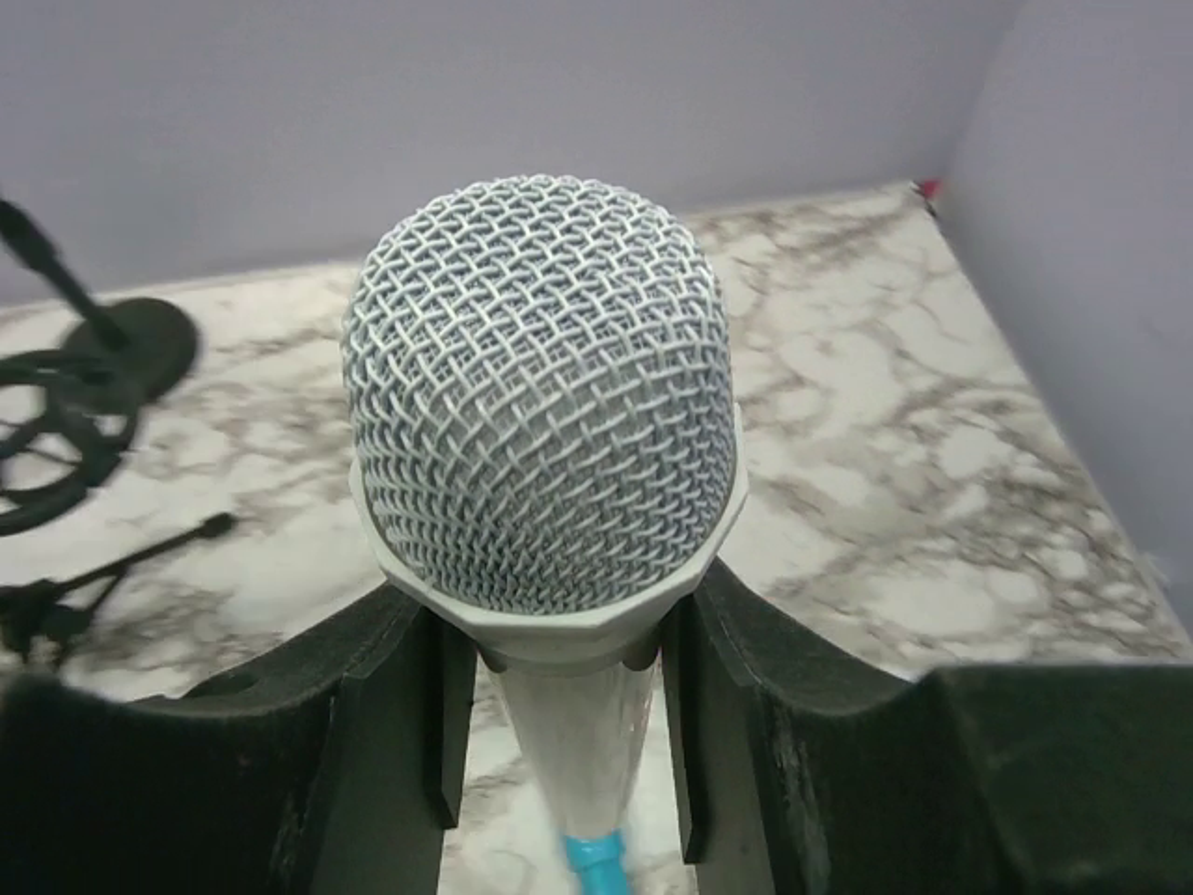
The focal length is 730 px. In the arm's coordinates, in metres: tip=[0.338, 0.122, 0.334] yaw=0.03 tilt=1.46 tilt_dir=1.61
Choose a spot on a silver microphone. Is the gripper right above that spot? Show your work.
Silver microphone: pixel (548, 470)
Spot straight below the gripper: (571, 548)
Error right in the image ≈ 0.003 m
Error up in the image ≈ -0.024 m, after correcting for the viewing angle (in raw pixels, the point is above the landing spot)
Image right, in the arm's axes = (cos(yaw), sin(yaw)) = (cos(0.03), sin(0.03)) = (1.000, 0.030)
Image up, in the arm's axes = (-sin(yaw), cos(yaw)) = (-0.030, 1.000)
Move = error right × image right + error up × image up = 0.003 × (1.000, 0.030) + (-0.024) × (-0.030, 1.000) = (0.004, -0.024) m
New position = tip + move = (0.338, 0.122) + (0.004, -0.024) = (0.342, 0.098) m
Length of the move = √(0.004² + (-0.024)²) = 0.024 m
Lined up (within 0.02 m)? 0.024 ≥ 0.02, so no
